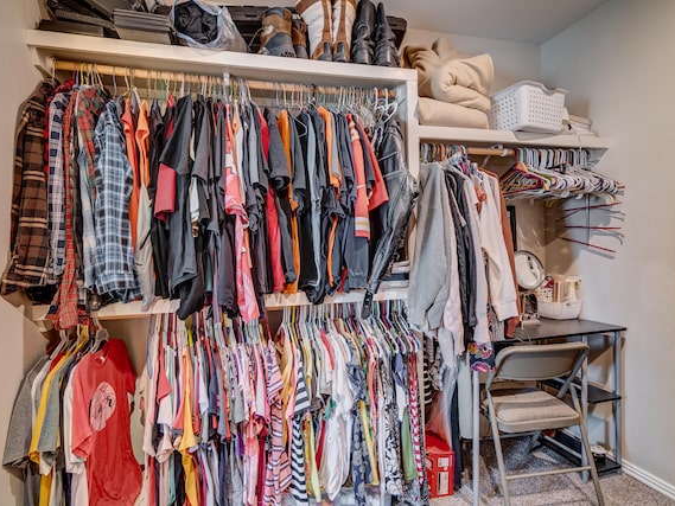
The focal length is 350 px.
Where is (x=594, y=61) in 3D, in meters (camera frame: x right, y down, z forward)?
(1.52, -1.13, 2.11)

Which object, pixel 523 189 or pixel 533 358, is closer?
pixel 533 358

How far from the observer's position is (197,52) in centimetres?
133

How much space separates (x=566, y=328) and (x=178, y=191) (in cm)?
209

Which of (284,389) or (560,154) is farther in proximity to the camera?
(560,154)

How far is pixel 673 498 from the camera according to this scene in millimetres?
1750

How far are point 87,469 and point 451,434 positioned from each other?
5.29 ft

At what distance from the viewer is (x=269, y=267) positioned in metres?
1.35

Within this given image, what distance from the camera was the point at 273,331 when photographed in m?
1.80

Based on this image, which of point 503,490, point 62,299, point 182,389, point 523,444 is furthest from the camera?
point 523,444

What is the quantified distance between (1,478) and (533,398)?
7.04 ft

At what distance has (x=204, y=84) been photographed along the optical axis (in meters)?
1.46

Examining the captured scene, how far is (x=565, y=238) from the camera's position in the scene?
231cm

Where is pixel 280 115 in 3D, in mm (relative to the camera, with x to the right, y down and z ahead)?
(-237, -568, 1426)

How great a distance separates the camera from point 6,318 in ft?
3.53

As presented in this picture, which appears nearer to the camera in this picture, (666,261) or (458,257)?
(458,257)

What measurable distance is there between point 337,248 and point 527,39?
2126 millimetres

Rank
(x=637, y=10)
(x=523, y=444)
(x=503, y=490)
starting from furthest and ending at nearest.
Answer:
(x=523, y=444), (x=637, y=10), (x=503, y=490)

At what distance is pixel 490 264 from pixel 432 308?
363mm

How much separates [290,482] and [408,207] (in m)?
1.29

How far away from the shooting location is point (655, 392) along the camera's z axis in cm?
184

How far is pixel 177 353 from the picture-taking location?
4.60ft

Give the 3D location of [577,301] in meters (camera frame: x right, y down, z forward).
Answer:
(1.45, 0.30, 2.16)
